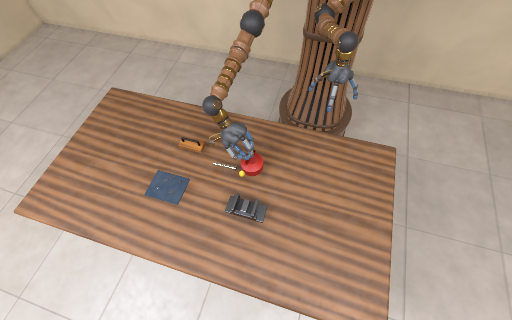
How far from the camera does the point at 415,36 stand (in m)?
2.162

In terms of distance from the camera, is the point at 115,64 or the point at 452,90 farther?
the point at 115,64

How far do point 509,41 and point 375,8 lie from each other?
1.060m

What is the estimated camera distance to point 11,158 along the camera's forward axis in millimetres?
2334

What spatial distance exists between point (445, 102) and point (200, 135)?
7.819 ft

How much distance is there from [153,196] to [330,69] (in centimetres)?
100.8

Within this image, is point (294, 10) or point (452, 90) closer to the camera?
point (294, 10)

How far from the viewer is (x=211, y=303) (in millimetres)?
1676

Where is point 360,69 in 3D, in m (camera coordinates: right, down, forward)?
(1.066, -0.923, 2.587)

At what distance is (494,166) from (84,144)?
295.5cm

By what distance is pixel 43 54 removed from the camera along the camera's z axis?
3075 mm

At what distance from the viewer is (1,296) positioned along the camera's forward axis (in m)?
1.759

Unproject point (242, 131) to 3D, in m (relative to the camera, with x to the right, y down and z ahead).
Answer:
(-0.057, -0.120, 1.065)

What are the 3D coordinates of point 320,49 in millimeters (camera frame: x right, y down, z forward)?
(421, -721, 1655)

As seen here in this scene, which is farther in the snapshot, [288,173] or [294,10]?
[294,10]

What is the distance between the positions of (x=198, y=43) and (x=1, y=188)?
232.7 centimetres

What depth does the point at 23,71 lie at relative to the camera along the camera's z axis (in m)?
2.936

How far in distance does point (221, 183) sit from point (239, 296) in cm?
92.3

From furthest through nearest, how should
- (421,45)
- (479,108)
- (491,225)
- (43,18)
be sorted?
1. (43,18)
2. (479,108)
3. (421,45)
4. (491,225)

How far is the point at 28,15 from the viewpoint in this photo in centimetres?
321.1

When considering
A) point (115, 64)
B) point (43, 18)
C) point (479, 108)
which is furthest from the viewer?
point (43, 18)

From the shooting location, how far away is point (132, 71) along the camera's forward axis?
2845 millimetres

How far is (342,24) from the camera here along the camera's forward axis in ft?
4.859
